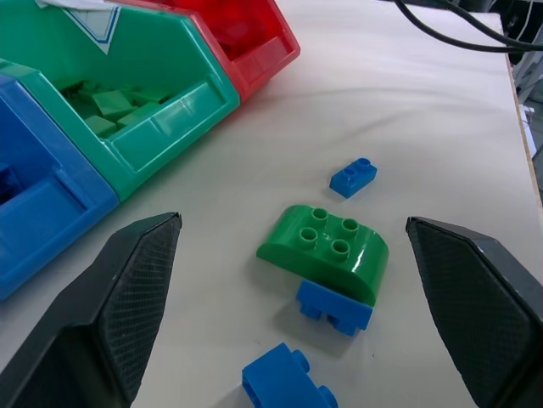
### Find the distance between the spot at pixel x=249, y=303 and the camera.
15.4 cm.

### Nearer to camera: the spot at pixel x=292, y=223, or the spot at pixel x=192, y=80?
The spot at pixel x=292, y=223.

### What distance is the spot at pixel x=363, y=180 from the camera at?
21.6 cm.

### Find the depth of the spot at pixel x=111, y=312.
6.0 cm.

